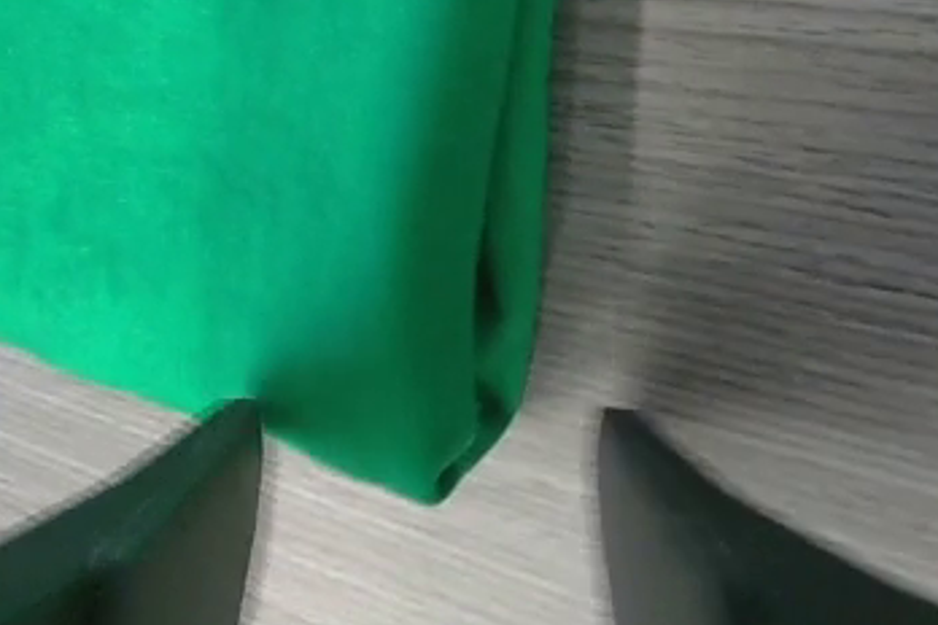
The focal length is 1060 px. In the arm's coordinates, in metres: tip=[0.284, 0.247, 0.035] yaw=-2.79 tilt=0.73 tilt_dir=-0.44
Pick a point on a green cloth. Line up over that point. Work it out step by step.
Green cloth: pixel (101, 1)
Where the gripper would land: (423, 430)
Gap right in the image ≈ -0.058 m
Gap up in the image ≈ 0.055 m
Image right, in the arm's axes = (cos(yaw), sin(yaw)) = (cos(-2.79), sin(-2.79)) = (-0.939, -0.344)
Image up, in the arm's axes = (-sin(yaw), cos(yaw)) = (0.344, -0.939)
Move = gap right × image right + gap up × image up = -0.058 × (-0.939, -0.344) + 0.055 × (0.344, -0.939) = (0.073, -0.032) m
New position = tip + move = (0.284, 0.247) + (0.073, -0.032) = (0.357, 0.215) m
Distance to move = √(0.073² + (-0.032)²) = 0.080 m
Lined up before moving (within 0.02 m)? 0.080 ≥ 0.02, so no
